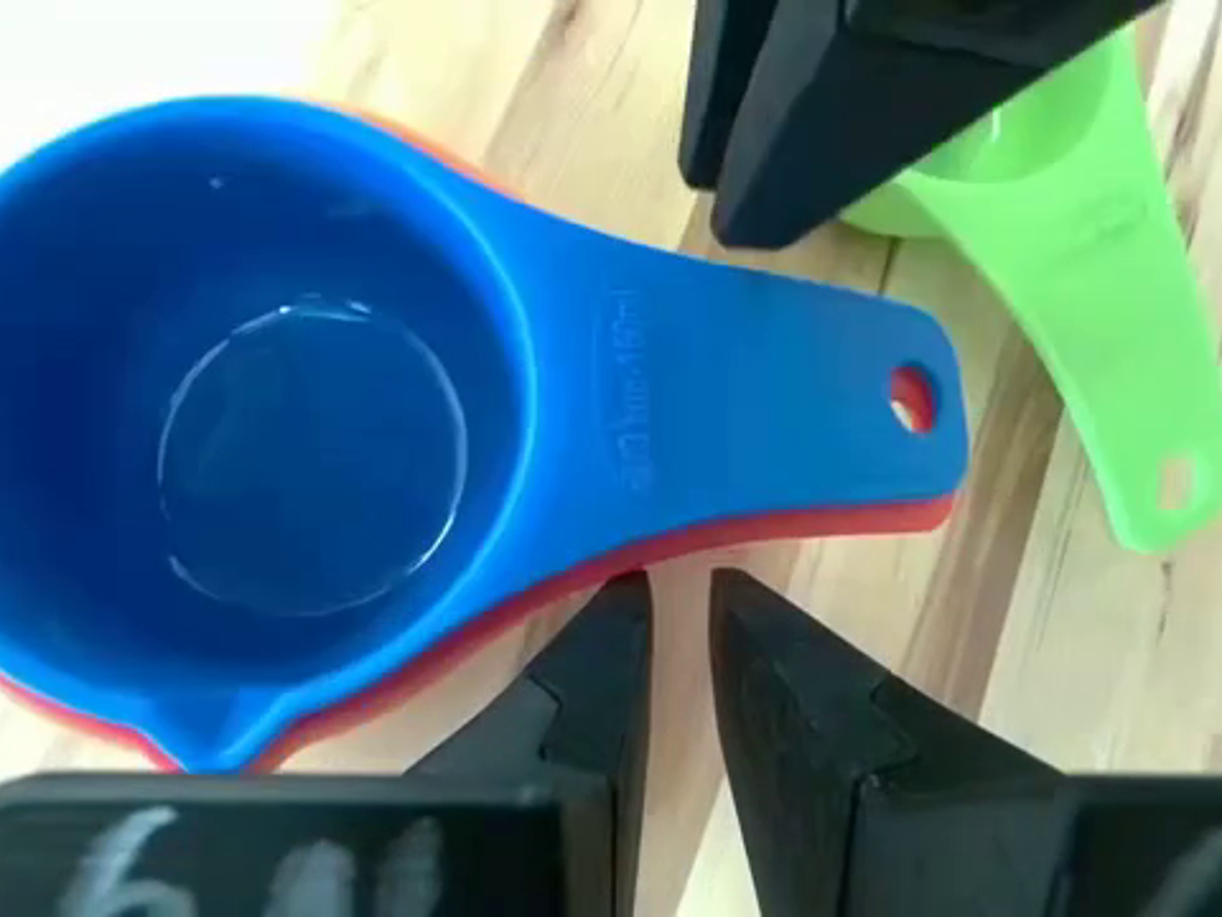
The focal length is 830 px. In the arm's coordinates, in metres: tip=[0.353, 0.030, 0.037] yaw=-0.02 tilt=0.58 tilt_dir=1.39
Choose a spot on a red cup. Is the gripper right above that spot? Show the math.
Red cup: pixel (808, 523)
Where the gripper would land: (640, 622)
Gap right in the picture ≈ 0.015 m
Gap up in the picture ≈ 0.011 m
Picture right, in the arm's axes = (cos(yaw), sin(yaw)) = (cos(-0.02), sin(-0.02)) = (1.000, -0.020)
Picture up, in the arm's axes = (-sin(yaw), cos(yaw)) = (0.020, 1.000)
Move = gap right × picture right + gap up × picture up = 0.015 × (1.000, -0.020) + 0.011 × (0.020, 1.000) = (0.015, 0.011) m
Goal = tip + move = (0.353, 0.030) + (0.015, 0.011) = (0.368, 0.041) m
Distance to move = √(0.015² + 0.011²) = 0.019 m
Lined up (within 0.02 m)? 0.019 < 0.02, so yes
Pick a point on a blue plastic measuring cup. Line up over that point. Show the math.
Blue plastic measuring cup: pixel (301, 421)
Where the gripper would land: (640, 622)
Gap right in the picture ≈ -0.059 m
Gap up in the picture ≈ 0.032 m
Picture right, in the arm's axes = (cos(yaw), sin(yaw)) = (cos(-0.02), sin(-0.02)) = (1.000, -0.020)
Picture up, in the arm's axes = (-sin(yaw), cos(yaw)) = (0.020, 1.000)
Move = gap right × picture right + gap up × picture up = -0.059 × (1.000, -0.020) + 0.032 × (0.020, 1.000) = (-0.058, 0.033) m
Goal = tip + move = (0.353, 0.030) + (-0.058, 0.033) = (0.295, 0.063) m
Distance to move = √((-0.058)² + 0.033²) = 0.067 m
Lined up to begin with (within 0.02 m)? 0.067 ≥ 0.02, so no
